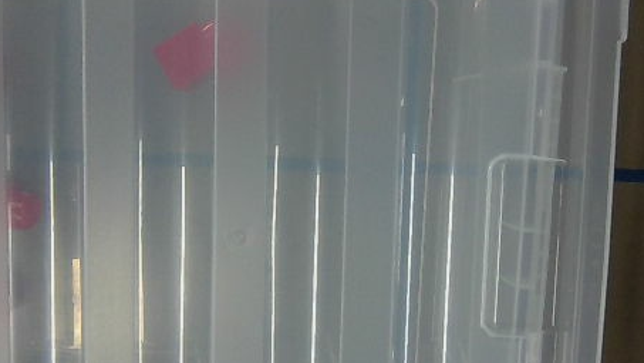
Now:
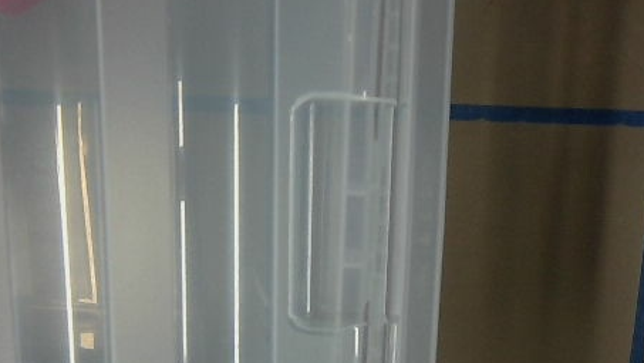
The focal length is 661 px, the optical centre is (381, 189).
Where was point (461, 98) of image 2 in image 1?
hidden
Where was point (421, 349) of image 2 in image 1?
[588, 351]
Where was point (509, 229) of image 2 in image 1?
hidden
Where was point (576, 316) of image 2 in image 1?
out of view
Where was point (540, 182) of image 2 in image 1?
[621, 232]
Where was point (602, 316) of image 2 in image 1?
out of view
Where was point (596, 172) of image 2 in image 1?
out of view
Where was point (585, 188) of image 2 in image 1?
out of view
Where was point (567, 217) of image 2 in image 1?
out of view
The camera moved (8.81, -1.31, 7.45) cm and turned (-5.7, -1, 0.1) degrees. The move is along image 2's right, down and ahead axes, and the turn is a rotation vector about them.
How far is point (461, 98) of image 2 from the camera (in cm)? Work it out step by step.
In image 1: hidden, so can't triangulate
Estimated depth: about 41.1 cm
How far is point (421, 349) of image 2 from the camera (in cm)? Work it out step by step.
In image 1: (588, 351)
Lens distortion: small
Without the rotation = (588, 351) rotated by (5.7, 1, -0.1) degrees = (597, 283)
Parallax in x = 597 - 421 = 176 px
Pixels from centre = 597 - 381 = 216 px
Depth = (focal length * move right - pixels from centre * move ahead) / parallax = (661 * 8.81 - 216 * 7.45) / 176 = (5823.41 - 1609.2) / 176 = 4214.21 / 176 = 23.9 cm
